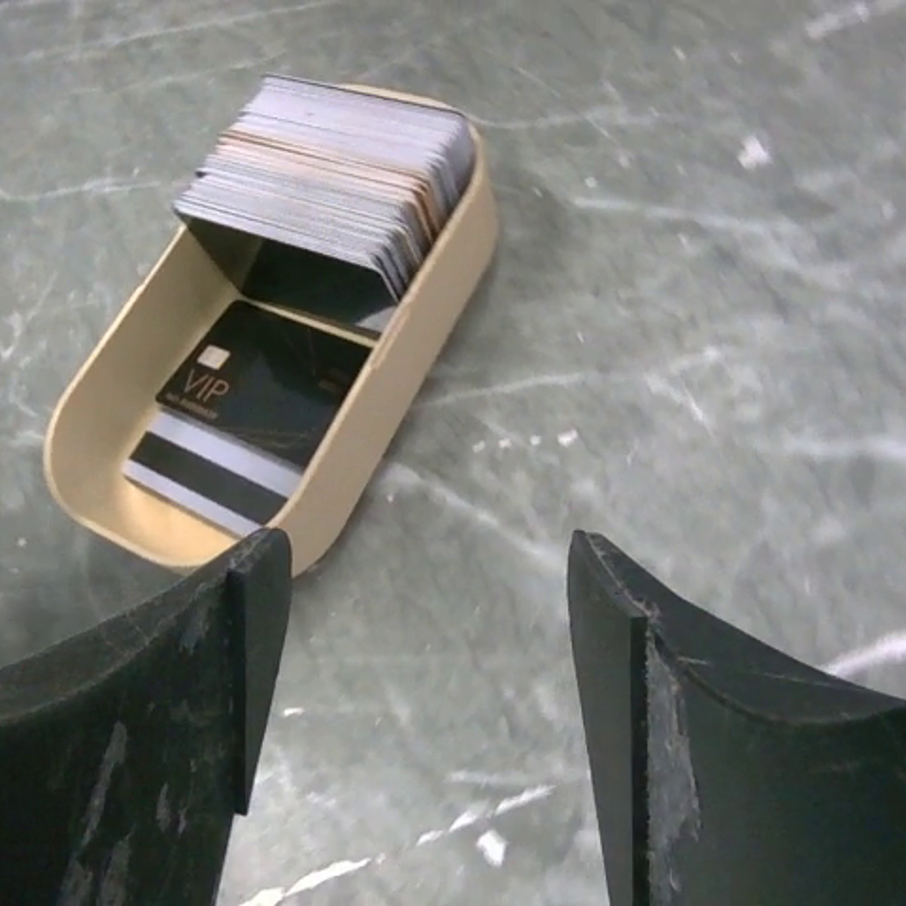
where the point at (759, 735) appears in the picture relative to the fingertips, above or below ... below
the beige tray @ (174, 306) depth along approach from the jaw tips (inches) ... 6.2
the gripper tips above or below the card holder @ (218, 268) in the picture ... below
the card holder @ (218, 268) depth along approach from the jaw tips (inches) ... 7.0
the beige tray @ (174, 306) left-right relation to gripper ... left
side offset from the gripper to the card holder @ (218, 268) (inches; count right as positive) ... -3.5
